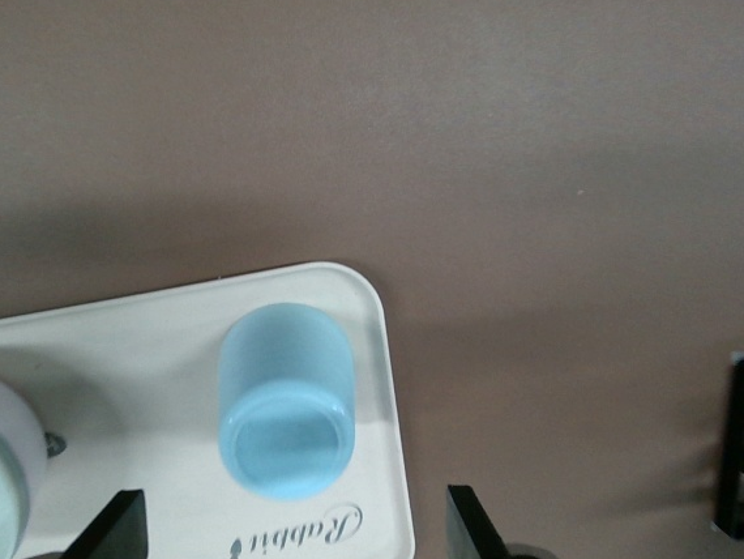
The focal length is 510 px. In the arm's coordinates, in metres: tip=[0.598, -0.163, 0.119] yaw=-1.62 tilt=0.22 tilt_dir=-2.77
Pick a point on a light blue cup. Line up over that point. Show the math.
Light blue cup: pixel (287, 371)
Spot straight below the gripper: (295, 435)
Offset right in the picture ≈ -0.002 m
Offset up in the picture ≈ 0.022 m
Picture right, in the arm's axes = (cos(yaw), sin(yaw)) = (cos(-1.62), sin(-1.62)) = (-0.049, -0.999)
Picture up, in the arm's axes = (-sin(yaw), cos(yaw)) = (0.999, -0.049)
Move = offset right * picture right + offset up * picture up = -0.002 * (-0.049, -0.999) + 0.022 * (0.999, -0.049) = (0.022, 0.001) m
New position = tip + move = (0.598, -0.163) + (0.022, 0.001) = (0.620, -0.162) m
Distance to move = sqrt(0.022^2 + 0.001^2) = 0.022 m
Lined up already (within 0.02 m)? 0.022 >= 0.02, so no
